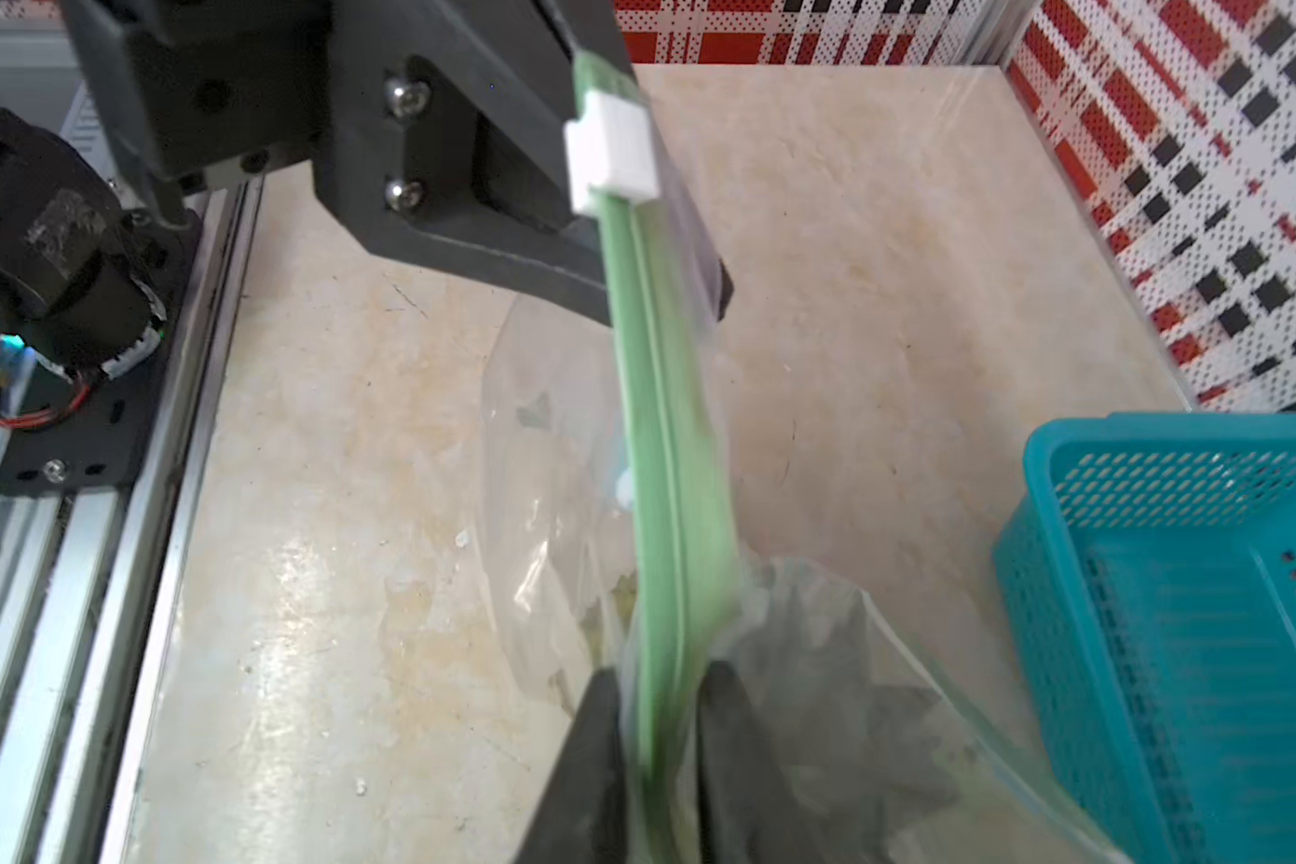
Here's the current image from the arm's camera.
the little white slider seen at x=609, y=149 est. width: 0.5 inches
